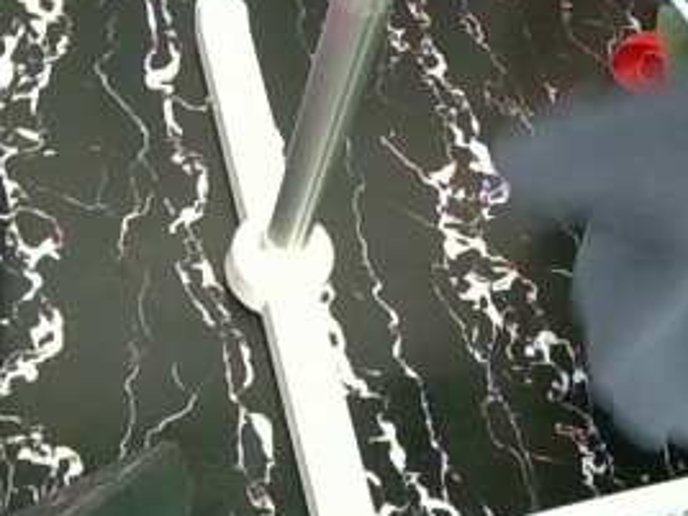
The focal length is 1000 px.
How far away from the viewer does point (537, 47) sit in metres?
0.725

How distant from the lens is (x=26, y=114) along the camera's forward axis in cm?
62.7

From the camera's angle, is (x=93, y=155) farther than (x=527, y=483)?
Yes

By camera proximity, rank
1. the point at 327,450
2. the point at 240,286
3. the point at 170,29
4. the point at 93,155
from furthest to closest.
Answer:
1. the point at 170,29
2. the point at 93,155
3. the point at 240,286
4. the point at 327,450

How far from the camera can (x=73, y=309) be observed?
571 millimetres

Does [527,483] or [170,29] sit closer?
[527,483]

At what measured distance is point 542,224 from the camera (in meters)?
0.653

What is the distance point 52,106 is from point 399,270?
0.741 ft

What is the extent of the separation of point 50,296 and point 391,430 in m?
0.200

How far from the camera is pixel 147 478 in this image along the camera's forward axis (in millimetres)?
132

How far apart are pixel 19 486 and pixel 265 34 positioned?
32.9 cm

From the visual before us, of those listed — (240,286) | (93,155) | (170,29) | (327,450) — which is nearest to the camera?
(327,450)

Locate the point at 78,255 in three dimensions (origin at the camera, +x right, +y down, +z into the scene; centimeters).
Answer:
(-14.6, 0.0, 58.8)

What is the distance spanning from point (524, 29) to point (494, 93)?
6.8cm

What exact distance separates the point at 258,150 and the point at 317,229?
0.216ft

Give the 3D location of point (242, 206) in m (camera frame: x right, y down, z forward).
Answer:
(-0.057, -0.029, 0.601)

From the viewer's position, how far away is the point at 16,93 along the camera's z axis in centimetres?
63.2

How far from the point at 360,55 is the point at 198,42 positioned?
263 mm

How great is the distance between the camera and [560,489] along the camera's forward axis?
1.852 feet

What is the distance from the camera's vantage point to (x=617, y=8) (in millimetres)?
760

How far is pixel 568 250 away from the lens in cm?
64.6

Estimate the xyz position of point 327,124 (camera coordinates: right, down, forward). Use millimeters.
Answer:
(-6, -59, 460)
